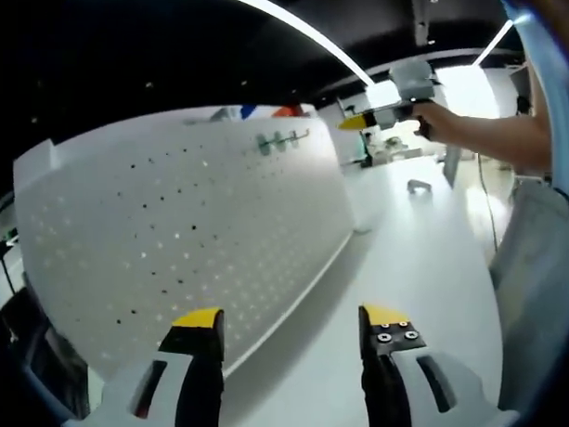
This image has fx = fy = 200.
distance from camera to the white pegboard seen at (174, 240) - 218 millimeters.
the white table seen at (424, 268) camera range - 313 millimeters.
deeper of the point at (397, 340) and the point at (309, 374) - The point at (309, 374).
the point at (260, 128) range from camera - 348 millimeters.
